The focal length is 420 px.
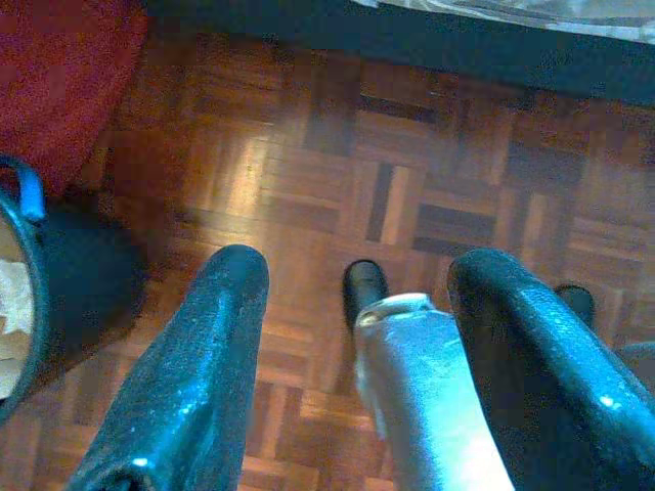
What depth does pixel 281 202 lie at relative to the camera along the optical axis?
658 mm

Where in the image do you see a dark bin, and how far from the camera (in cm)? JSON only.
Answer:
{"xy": [45, 308], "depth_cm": 39.3}

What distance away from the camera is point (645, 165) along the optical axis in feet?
2.12

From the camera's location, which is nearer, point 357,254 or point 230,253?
point 230,253

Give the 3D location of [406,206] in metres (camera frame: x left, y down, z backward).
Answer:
(-0.129, -0.061, -0.657)

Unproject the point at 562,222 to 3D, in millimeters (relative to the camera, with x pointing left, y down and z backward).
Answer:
(-379, -36, -654)

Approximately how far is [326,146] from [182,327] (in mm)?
615

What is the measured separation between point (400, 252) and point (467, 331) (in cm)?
57.1

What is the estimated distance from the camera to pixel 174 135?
2.162 feet

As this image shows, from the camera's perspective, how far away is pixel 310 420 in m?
0.66

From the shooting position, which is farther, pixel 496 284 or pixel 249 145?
pixel 249 145

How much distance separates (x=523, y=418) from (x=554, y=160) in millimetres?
689

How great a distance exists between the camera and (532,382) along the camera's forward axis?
65 millimetres

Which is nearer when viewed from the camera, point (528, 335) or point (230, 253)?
point (528, 335)

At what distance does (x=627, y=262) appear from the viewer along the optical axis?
0.65 meters

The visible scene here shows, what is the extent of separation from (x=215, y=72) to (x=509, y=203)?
1.679ft

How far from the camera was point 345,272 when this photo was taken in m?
0.66

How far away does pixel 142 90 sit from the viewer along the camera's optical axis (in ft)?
2.16
